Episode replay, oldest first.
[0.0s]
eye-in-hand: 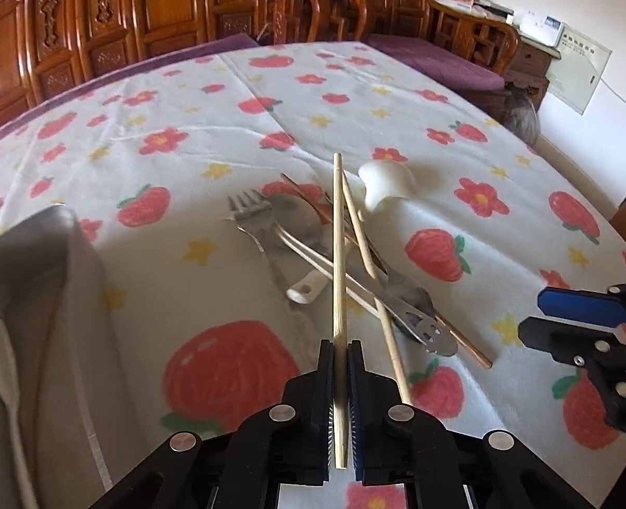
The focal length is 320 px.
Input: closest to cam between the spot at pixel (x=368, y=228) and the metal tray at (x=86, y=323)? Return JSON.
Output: {"answer": "metal tray at (x=86, y=323)"}
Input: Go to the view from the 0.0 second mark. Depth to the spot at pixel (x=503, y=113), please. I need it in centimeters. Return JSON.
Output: {"answer_cm": 103.8}
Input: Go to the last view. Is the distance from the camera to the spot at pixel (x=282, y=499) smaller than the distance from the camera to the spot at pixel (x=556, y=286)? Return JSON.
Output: {"answer": true}
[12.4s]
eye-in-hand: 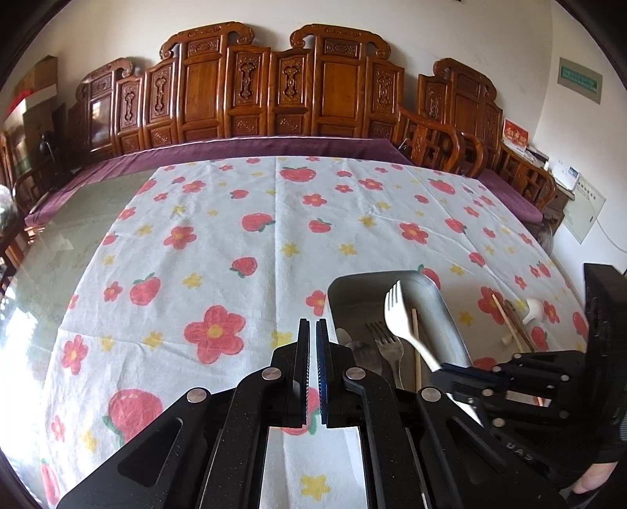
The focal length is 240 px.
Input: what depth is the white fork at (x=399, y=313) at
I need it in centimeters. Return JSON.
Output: {"answer_cm": 18.4}
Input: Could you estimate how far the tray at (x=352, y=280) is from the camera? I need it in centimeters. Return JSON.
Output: {"answer_cm": 24.0}
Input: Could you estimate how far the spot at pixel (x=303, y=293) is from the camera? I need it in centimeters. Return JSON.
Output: {"answer_cm": 28.3}
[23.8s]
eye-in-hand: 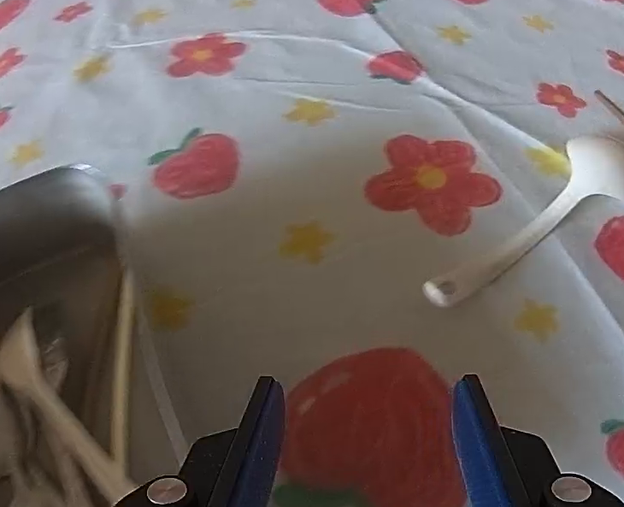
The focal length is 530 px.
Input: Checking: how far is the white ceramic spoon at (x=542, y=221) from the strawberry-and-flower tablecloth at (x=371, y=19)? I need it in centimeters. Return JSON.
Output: {"answer_cm": 20.8}
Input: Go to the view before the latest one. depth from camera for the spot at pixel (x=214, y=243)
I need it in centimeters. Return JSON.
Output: {"answer_cm": 33.0}
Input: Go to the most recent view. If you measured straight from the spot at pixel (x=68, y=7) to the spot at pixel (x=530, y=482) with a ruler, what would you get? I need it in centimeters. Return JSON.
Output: {"answer_cm": 49.4}
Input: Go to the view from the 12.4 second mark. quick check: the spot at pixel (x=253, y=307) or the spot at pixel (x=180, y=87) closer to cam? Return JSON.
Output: {"answer": "spot at pixel (x=253, y=307)"}
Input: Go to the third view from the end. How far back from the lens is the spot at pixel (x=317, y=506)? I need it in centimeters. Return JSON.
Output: {"answer_cm": 12.1}
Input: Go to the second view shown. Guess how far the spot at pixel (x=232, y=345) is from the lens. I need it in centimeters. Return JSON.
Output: {"answer_cm": 22.9}
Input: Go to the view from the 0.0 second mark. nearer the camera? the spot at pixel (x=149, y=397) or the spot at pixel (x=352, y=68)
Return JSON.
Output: {"answer": "spot at pixel (x=149, y=397)"}
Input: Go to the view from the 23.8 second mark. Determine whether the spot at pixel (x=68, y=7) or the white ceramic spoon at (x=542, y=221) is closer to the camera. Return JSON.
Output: {"answer": "white ceramic spoon at (x=542, y=221)"}
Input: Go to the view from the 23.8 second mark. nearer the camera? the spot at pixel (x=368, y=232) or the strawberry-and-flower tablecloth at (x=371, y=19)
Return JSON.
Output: {"answer": "spot at pixel (x=368, y=232)"}
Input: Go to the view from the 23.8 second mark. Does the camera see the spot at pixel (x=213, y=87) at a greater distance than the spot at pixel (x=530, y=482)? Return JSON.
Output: {"answer": true}
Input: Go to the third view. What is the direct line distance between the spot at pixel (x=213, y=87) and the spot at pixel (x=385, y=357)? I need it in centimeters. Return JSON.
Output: {"answer_cm": 20.4}
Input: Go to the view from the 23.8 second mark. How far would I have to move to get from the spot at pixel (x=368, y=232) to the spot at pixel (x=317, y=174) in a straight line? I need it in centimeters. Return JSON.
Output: {"answer_cm": 4.6}
